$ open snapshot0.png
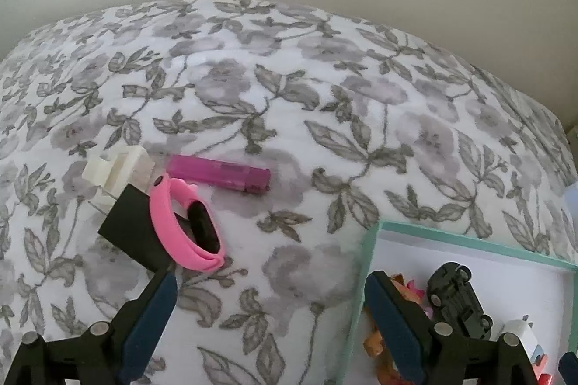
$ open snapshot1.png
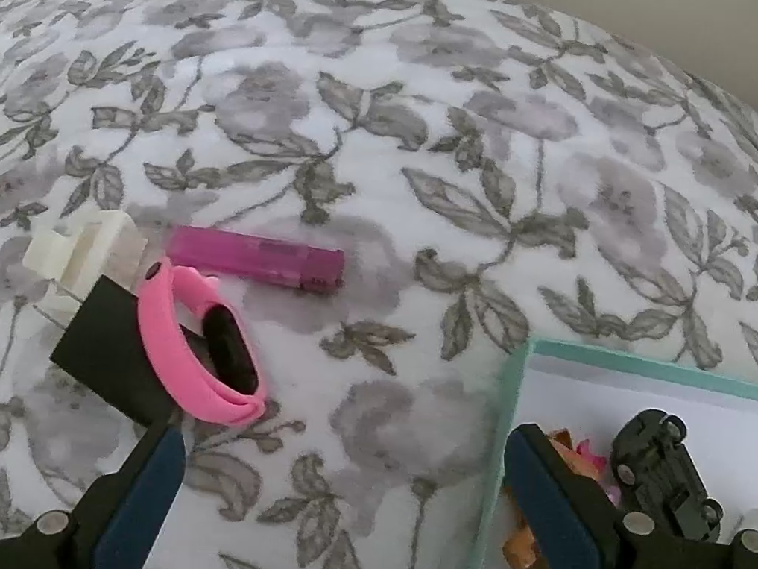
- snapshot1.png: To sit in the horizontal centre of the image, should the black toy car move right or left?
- left
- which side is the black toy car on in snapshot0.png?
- right
